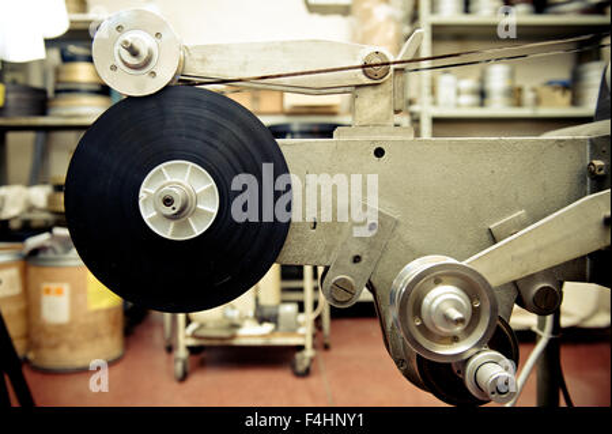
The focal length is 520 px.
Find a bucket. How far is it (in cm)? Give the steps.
Position in the image: (71, 316)
Endpoints: (46, 256), (89, 368)
Size in the image = √((89 − 46)² + (368 − 256)²) = 120 px
Real size ≈ 46.5 cm
Depth = focal length × real size ÷ size in the image = 520 × 46.5 ÷ 120 = 201.5 cm
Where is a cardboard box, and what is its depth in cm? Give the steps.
Position in the image: (312, 104)
Endpoints: (283, 104), (340, 105)
Size in the image = √((340 − 283)² + (105 − 104)²) = 57 px
Real size ≈ 25.8 cm
Depth = focal length × real size ÷ size in the image = 520 × 25.8 ÷ 57 = 235.4 cm
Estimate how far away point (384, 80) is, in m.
0.940
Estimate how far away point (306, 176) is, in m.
0.908
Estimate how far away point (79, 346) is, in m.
2.039
